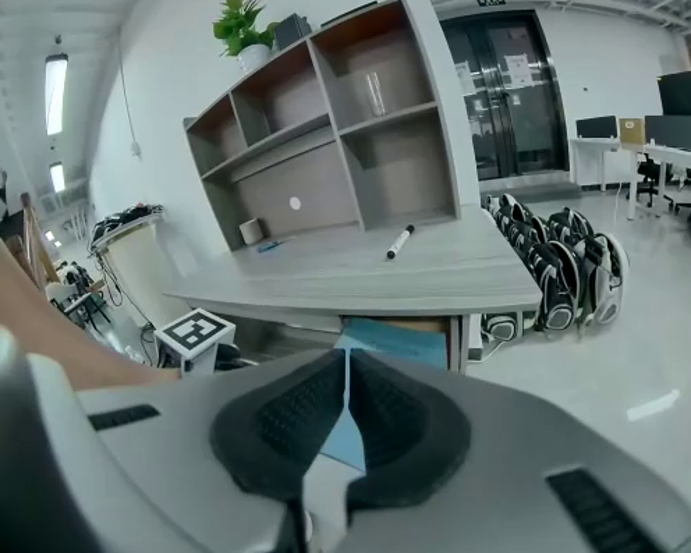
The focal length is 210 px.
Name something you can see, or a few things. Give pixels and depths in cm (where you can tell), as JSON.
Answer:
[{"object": "marker", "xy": [399, 243], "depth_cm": 41.9}, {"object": "book", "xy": [389, 344]}]

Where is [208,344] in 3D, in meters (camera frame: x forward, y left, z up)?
(0.179, 0.129, -0.068)

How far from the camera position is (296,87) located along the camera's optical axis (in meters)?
0.515

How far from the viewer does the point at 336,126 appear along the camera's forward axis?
1.449 feet

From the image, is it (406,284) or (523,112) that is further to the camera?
(523,112)

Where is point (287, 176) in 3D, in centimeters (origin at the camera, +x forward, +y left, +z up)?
(71.2, 21.9, 37.0)

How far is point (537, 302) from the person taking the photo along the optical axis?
19.0cm

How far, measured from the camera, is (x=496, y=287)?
23.4cm

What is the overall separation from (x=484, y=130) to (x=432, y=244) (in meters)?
3.313

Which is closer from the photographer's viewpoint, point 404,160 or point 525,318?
point 404,160

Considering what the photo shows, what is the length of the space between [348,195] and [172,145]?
1118mm

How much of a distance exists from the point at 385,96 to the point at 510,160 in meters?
3.258

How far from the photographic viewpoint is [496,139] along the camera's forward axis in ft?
7.376

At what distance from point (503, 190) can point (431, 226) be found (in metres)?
3.062

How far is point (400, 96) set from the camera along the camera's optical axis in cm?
44.3

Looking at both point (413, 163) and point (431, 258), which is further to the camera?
point (413, 163)

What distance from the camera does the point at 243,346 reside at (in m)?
0.876

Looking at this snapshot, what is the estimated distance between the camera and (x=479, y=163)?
2.540 metres
